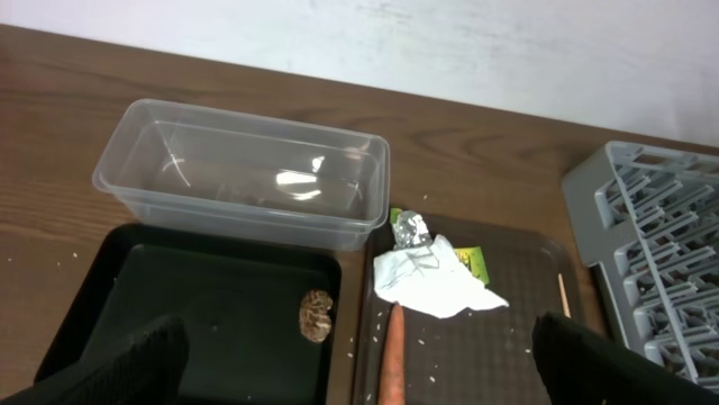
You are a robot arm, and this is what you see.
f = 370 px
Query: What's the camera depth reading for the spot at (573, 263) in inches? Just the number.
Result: 21.1
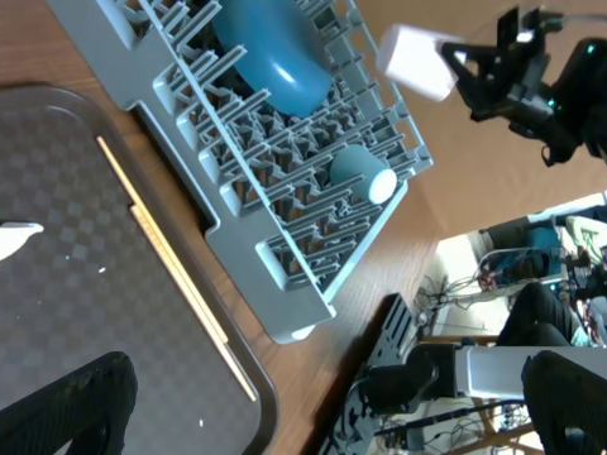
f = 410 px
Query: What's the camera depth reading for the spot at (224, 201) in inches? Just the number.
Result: 17.0
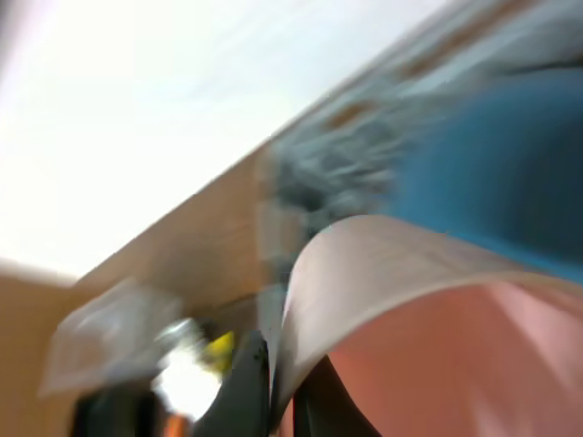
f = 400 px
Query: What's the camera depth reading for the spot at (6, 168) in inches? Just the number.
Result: 28.0
